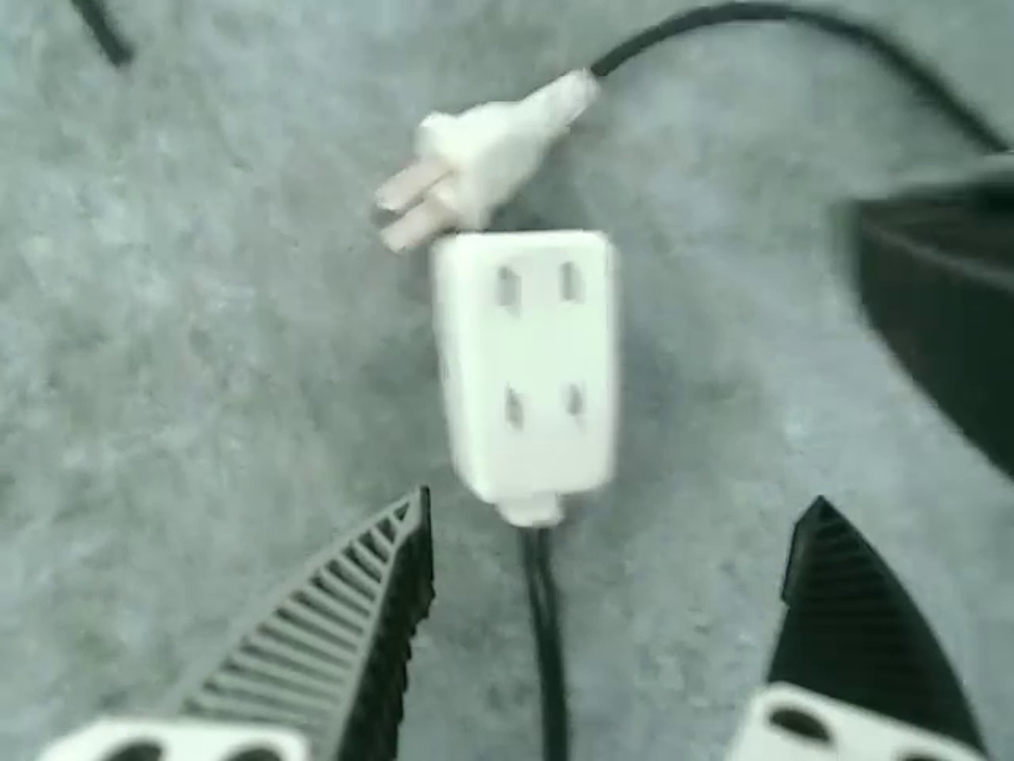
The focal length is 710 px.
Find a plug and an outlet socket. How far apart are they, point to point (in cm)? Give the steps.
Plug: at (474, 160), depth ≈ 13.7 cm
Outlet socket: at (529, 357), depth ≈ 12.7 cm
Difference in the image plane ≈ 3.9 cm
Depth difference = 13.7 - 12.7 = 1.0 cm
Total distance = √(difference in the image plane² + depth difference²) = √(3.9² + 1.0²) = 4.0 cm
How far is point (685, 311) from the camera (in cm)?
16.1
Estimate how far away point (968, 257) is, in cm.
7.3
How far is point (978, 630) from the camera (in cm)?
18.2
